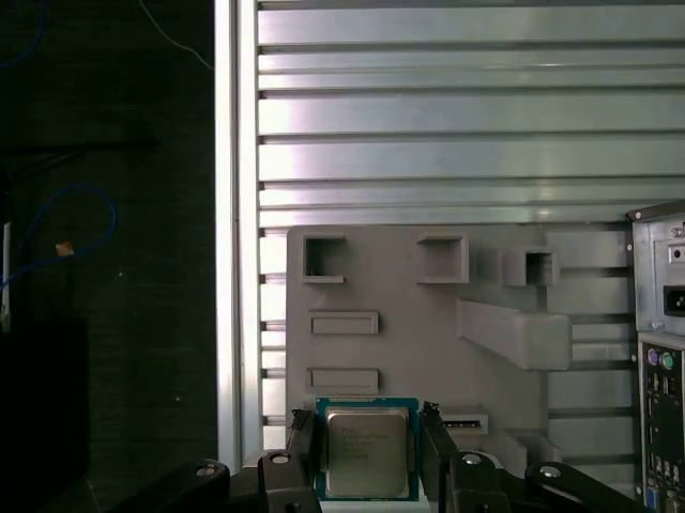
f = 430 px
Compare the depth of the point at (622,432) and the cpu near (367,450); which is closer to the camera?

The cpu near (367,450)

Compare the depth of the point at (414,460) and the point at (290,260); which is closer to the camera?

The point at (414,460)

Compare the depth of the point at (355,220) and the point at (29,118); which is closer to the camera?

The point at (355,220)

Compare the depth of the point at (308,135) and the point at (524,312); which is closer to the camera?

The point at (524,312)

